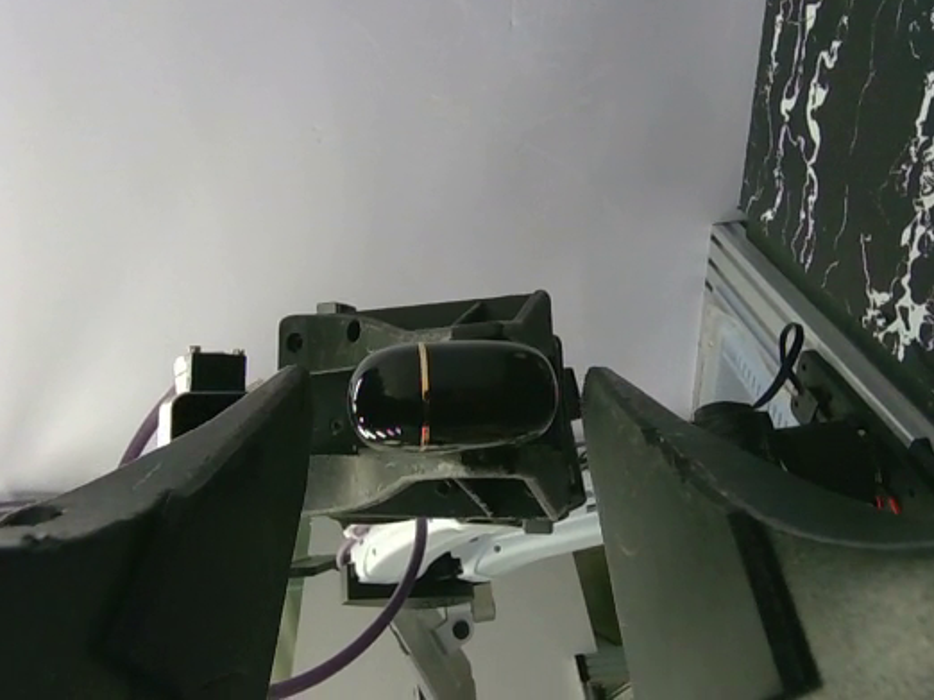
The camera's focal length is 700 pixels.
The real-world width of the black pod @ 421,396 is close to 2.2cm.
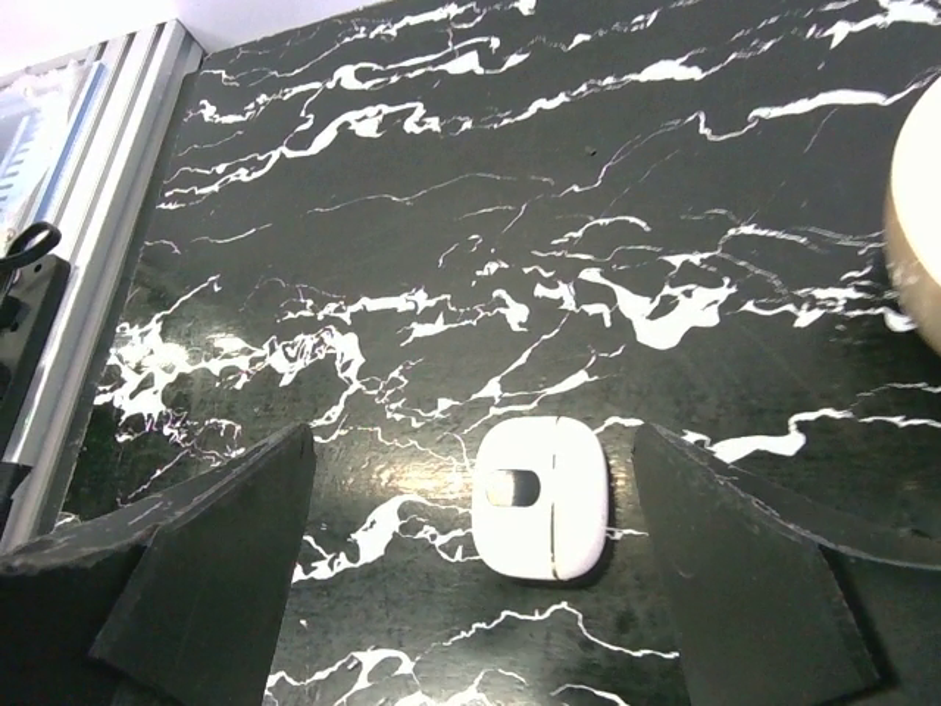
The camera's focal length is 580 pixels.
The real-world width of the charging case @ 540,471 is close to 4.4cm.
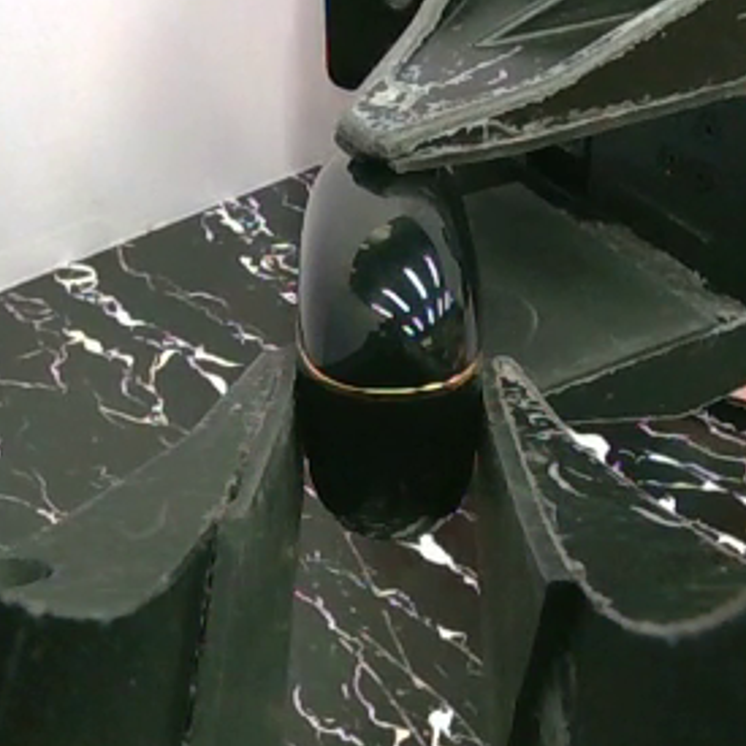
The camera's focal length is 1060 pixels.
The real-world width of the black glossy capsule @ 386,389 is close to 2.1cm.
